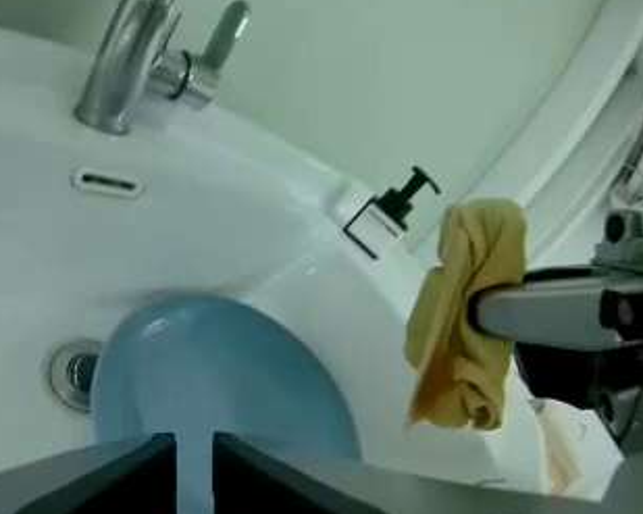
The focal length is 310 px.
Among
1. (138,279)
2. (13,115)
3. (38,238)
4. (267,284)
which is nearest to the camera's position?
(13,115)

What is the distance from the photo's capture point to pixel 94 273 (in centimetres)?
20.9

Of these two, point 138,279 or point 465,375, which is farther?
point 138,279

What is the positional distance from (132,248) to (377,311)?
0.286 m

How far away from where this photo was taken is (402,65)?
59.6cm

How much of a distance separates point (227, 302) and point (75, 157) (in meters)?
0.197

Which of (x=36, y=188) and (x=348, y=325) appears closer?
(x=36, y=188)

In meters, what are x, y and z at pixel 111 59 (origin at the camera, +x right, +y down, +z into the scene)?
(-0.133, -0.146, 0.167)

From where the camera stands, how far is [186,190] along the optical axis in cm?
24.0

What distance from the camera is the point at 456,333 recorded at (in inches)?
7.37

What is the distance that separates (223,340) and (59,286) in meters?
0.162

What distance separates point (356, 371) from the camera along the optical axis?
15.01 inches

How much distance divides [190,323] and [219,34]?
264 millimetres

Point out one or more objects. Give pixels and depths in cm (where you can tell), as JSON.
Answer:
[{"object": "metal drain", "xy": [71, 371], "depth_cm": 17.2}, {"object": "cloth", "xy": [469, 317], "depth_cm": 18.4}, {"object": "plate", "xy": [219, 379]}]

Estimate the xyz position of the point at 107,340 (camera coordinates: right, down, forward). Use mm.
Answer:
(-174, 71, 213)

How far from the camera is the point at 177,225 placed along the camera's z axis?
25.1 centimetres

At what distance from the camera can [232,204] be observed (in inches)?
11.21

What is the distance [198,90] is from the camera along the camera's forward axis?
9.11 inches
